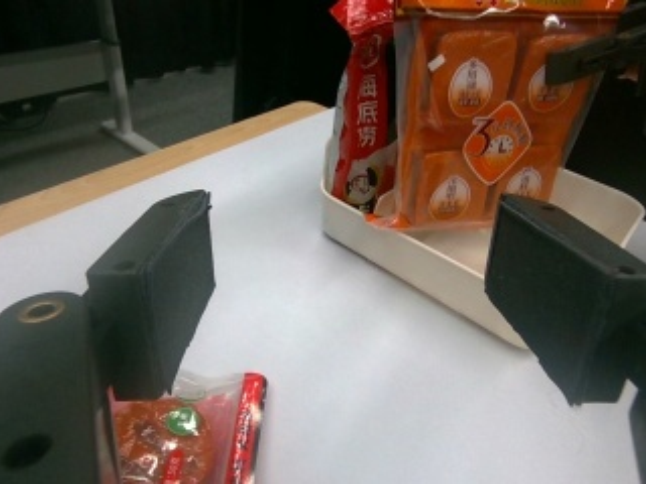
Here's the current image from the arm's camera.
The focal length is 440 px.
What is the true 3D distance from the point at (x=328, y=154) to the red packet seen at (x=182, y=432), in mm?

242mm

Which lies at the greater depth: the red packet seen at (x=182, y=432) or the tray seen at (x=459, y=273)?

the tray

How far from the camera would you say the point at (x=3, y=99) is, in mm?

1491mm

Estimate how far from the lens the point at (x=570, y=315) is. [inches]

3.2in

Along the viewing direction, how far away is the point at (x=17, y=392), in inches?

2.1in

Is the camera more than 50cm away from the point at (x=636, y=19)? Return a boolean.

false

